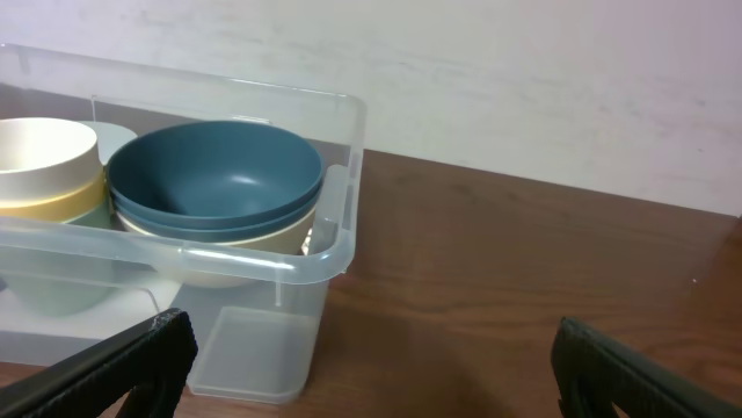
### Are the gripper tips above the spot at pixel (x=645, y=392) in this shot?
Yep.

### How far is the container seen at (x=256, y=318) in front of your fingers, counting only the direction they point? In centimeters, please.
15.7cm along the approach axis.

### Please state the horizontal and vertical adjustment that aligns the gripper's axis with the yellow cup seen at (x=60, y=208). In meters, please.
Shift 0.182m left and 0.021m down.

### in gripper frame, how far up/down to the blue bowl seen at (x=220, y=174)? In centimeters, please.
Go 5.4cm down.

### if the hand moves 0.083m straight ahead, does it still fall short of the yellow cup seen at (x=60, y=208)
Yep.

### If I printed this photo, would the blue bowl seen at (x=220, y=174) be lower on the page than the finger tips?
Nope.

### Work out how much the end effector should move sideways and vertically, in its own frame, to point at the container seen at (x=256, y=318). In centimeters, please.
Move the gripper 8.7cm left and 12.9cm down.

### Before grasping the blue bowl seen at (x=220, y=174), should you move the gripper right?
Nope.

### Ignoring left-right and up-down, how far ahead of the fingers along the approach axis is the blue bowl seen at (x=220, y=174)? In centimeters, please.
27.8cm or so.

